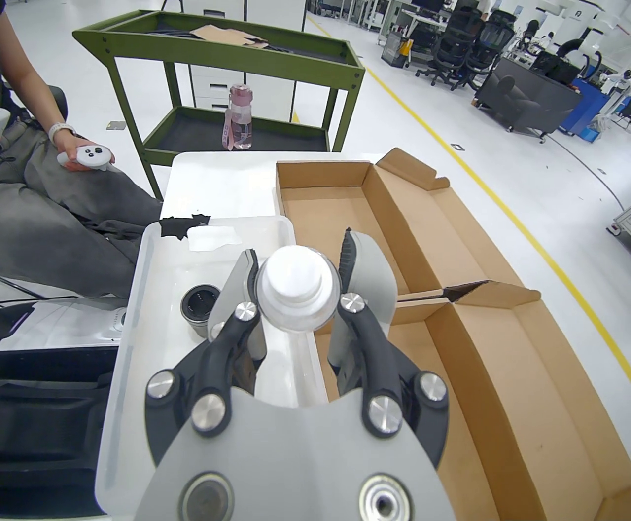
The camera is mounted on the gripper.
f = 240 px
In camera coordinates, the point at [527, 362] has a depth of 0.344 metres.
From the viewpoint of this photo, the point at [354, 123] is 2.082 metres away.
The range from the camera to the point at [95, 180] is 0.538 metres.
